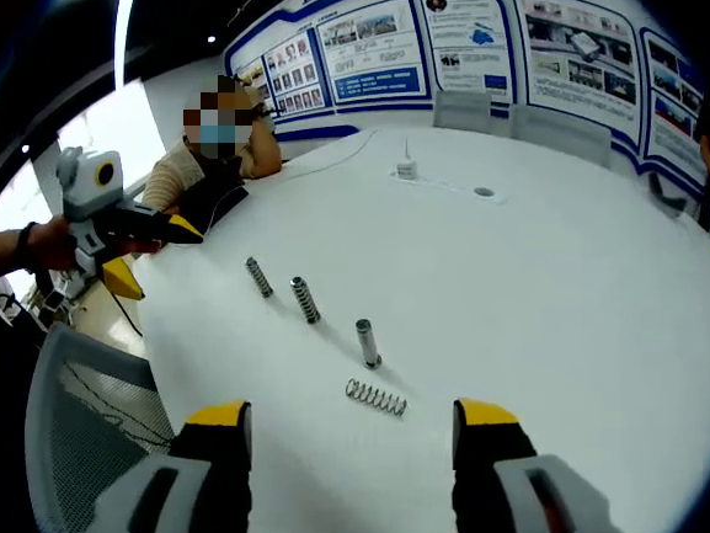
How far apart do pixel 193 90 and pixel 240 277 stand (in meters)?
4.77

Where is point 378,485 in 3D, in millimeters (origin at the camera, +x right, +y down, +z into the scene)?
(17, 158, 138)

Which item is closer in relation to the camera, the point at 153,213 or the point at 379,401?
the point at 379,401

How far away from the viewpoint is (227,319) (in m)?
0.30

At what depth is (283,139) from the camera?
3519 mm

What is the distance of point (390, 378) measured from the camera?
20.9 cm

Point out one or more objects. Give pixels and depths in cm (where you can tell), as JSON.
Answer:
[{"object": "small silvery wire spring", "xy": [375, 398]}, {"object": "bare short steel pin", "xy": [367, 342], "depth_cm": 19.7}]

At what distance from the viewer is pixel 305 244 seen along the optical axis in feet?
1.32

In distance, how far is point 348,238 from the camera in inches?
15.38

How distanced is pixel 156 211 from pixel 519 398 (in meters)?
0.41

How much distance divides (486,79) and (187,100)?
4328 mm

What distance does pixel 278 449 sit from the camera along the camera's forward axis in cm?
16.9

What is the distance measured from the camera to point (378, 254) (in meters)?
0.35

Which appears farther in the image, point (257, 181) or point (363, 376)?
point (257, 181)

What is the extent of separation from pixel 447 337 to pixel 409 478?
133mm

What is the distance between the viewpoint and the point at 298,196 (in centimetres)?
56.9

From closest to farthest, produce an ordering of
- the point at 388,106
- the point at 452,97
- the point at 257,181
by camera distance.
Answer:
the point at 257,181 < the point at 452,97 < the point at 388,106

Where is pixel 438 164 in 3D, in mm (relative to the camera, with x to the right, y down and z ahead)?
(206, -255, 585)
